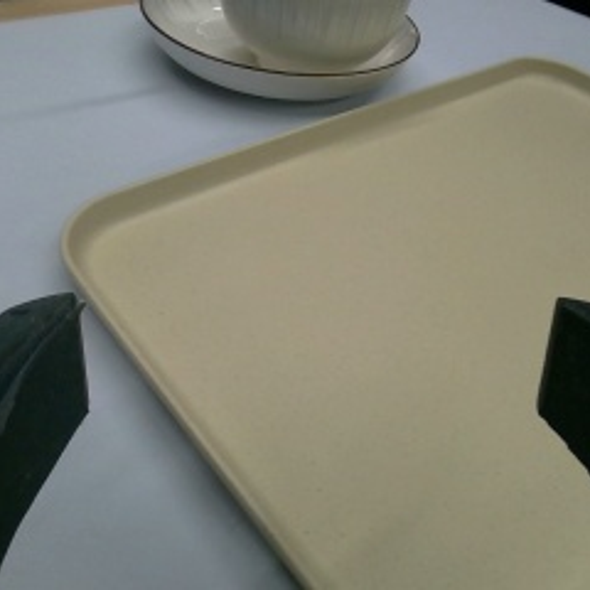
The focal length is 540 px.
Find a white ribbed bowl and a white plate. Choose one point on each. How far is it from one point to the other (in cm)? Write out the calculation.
White ribbed bowl: pixel (320, 35), depth ≈ 28.0 cm
White plate: pixel (232, 67), depth ≈ 28.7 cm
Difference in the image plane ≈ 4.9 cm
Depth difference = 28.7 − 28.0 = 0.7 cm
Straight-line distance = √(difference in the image plane² + depth difference²) = √(4.9² + 0.7²) = 4.9 cm
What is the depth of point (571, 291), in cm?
23.5
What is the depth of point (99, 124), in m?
0.292
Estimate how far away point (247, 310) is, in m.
0.207
